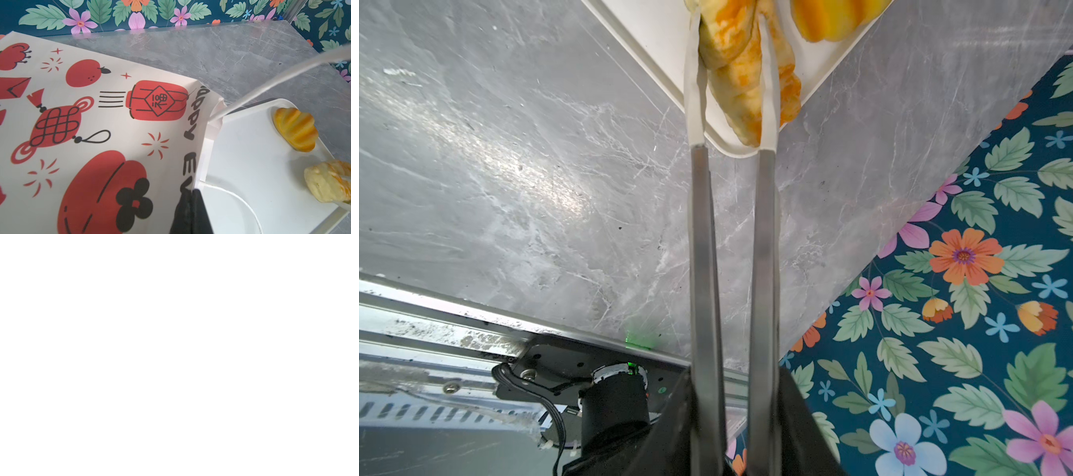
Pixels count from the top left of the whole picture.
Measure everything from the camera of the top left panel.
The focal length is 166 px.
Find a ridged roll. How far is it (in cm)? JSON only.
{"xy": [295, 129], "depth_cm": 31.6}
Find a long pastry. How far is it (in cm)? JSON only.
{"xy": [327, 183], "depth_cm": 25.8}
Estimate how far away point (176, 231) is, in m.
0.066
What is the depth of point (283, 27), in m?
0.602
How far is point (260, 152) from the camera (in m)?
0.309
